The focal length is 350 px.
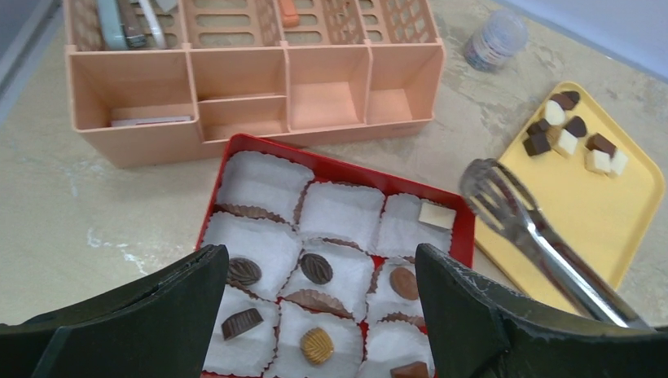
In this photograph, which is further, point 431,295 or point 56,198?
point 56,198

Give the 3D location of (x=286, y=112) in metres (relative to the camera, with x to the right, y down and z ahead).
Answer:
(-0.045, -0.073, 0.334)

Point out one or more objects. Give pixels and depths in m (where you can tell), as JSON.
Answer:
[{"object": "red box", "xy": [465, 235], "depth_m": 0.355}, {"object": "small clear jar", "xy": [494, 39]}, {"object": "yellow tray", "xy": [607, 214], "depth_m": 0.467}, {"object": "white square", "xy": [437, 214], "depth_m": 0.380}]

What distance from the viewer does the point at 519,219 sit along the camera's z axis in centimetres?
24.1

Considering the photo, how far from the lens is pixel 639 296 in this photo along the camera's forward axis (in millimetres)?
450

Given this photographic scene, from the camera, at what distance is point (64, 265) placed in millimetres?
295

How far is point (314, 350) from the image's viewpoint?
0.313 meters

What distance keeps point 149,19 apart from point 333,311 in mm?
329

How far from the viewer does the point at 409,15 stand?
39.1 cm

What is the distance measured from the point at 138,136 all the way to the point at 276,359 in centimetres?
21.9

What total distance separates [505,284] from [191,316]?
1.271ft

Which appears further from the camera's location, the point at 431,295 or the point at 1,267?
the point at 1,267

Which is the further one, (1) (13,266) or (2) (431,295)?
(1) (13,266)

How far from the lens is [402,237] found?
1.219 feet

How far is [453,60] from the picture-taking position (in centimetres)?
46.7

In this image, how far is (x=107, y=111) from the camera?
0.317 metres

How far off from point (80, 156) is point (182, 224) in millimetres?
110

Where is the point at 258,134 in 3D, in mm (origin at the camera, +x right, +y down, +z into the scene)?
(-76, -55, 357)
